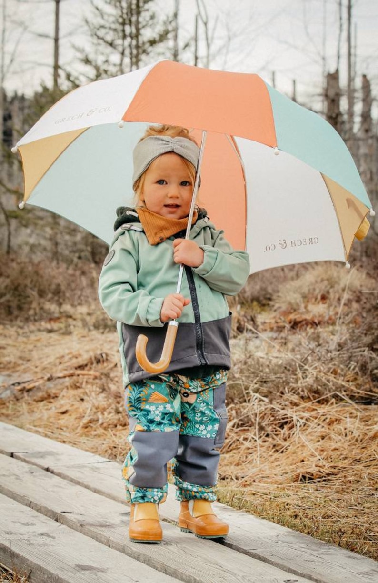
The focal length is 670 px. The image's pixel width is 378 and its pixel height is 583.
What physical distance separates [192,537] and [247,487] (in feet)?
2.82

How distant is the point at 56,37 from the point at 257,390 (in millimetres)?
15504

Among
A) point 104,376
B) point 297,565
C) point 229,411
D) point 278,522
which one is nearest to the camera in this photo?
point 297,565

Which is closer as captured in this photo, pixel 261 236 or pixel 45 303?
pixel 261 236

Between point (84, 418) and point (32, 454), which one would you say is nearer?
point (32, 454)

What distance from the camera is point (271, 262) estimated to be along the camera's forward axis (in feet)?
9.75

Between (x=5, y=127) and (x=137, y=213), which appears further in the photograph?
(x=5, y=127)

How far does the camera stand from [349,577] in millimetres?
2080

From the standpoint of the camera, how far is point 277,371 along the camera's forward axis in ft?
14.5

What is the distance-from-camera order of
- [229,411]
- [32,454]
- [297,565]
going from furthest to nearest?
[229,411], [32,454], [297,565]

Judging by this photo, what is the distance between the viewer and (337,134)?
262 centimetres

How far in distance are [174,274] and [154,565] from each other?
0.97 m

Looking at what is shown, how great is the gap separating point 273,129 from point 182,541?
4.76ft

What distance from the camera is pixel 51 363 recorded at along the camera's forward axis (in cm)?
616

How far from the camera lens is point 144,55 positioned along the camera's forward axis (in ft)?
48.3

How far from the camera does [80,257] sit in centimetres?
1330

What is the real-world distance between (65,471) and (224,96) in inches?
73.7

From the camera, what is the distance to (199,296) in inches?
96.4

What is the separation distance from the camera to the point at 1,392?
536 centimetres

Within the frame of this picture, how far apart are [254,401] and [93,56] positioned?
1187 cm

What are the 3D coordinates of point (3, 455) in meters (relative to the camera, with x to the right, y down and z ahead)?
(-0.94, 0.83, 3.40)

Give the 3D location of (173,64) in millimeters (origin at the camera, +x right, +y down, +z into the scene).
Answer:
(-56, -826, 2438)

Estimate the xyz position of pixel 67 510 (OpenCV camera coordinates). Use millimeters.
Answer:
(-473, 854, 2619)
